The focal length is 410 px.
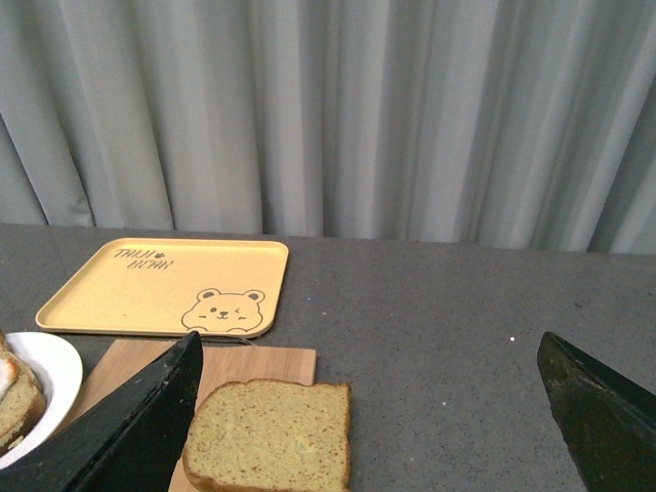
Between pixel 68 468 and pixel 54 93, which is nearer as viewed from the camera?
pixel 68 468

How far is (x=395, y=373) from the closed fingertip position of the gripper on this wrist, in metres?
0.383

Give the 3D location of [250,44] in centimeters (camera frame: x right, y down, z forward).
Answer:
(-11.6, -30.6, 60.2)

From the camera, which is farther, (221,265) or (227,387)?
(221,265)

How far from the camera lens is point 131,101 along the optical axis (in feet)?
2.013

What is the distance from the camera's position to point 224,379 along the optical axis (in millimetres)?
433

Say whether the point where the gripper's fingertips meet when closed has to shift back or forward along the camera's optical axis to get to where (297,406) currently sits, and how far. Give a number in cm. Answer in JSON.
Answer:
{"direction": "forward", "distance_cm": 28.6}

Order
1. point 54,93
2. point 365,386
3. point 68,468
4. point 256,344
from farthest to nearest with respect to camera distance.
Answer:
point 54,93, point 256,344, point 365,386, point 68,468

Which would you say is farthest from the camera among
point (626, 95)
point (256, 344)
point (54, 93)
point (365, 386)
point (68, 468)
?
point (54, 93)

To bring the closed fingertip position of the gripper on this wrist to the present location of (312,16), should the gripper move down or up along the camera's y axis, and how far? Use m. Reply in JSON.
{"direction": "up", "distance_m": 0.350}

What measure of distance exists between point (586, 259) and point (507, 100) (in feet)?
0.969

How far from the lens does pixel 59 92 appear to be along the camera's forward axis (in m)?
0.637

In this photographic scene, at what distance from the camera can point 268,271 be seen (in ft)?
2.070

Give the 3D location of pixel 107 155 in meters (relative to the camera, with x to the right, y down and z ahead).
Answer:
(-0.353, -0.153, 0.646)

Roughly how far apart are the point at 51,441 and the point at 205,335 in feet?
1.490

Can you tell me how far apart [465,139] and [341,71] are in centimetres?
22.0

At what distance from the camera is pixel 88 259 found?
2.172ft

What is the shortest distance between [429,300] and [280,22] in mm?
444

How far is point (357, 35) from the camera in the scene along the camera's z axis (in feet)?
1.941

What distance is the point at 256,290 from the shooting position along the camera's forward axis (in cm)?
58.7

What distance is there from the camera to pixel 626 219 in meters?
0.681

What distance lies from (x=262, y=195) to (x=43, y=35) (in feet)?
1.306

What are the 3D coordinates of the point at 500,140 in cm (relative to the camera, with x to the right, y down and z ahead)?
(28.2, -18.0, 66.5)

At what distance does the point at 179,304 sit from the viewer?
22.02 inches

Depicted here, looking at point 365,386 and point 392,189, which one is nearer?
point 365,386

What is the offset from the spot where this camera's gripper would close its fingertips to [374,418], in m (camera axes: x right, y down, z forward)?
(0.038, 0.146, 0.309)

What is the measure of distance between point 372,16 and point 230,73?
219mm
